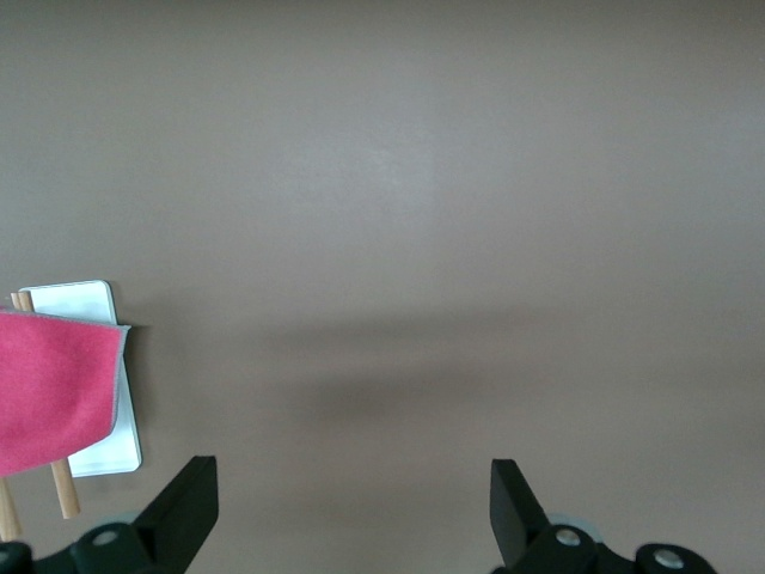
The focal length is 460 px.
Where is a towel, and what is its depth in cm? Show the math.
Position in the image: (60, 364)
Edges: (64, 319), (64, 457)
Size in the image = 457 - 319 = 138 px
Real size ≈ 13.9 cm
Depth = focal length × real size / size in the image = 460 × 13.9 / 138 = 46.3 cm
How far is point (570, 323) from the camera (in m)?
0.554
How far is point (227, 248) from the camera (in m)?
0.542
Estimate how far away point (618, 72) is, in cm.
51.5
